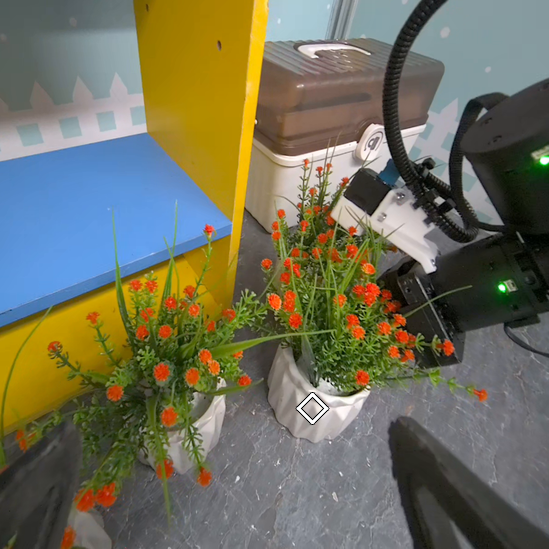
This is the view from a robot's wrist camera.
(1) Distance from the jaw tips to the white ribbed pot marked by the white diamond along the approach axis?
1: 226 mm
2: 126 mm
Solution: 2: 126 mm
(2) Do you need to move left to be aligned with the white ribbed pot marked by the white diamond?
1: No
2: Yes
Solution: 1: No
